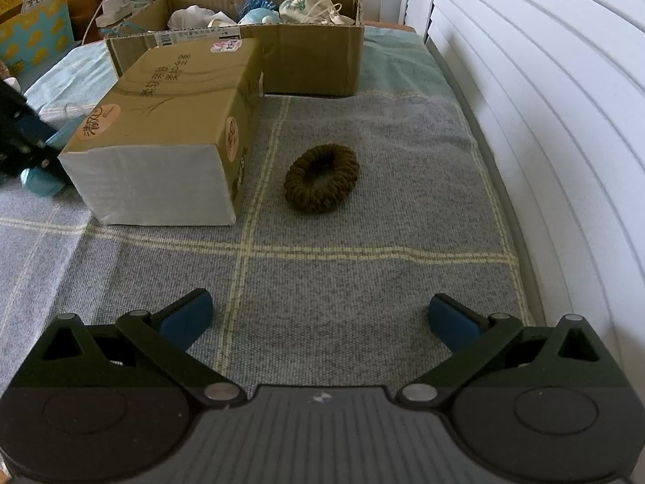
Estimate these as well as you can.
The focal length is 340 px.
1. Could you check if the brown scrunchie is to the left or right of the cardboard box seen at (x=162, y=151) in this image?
right
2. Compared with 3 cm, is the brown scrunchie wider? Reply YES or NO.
YES
